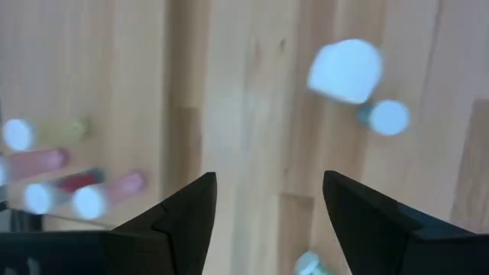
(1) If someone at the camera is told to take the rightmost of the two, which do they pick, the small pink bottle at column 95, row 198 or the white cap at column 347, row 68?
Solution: The white cap
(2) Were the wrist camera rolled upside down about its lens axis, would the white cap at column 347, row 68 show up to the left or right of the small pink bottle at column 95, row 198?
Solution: Left
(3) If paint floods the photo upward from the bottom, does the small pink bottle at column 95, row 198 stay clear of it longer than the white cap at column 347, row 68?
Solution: No
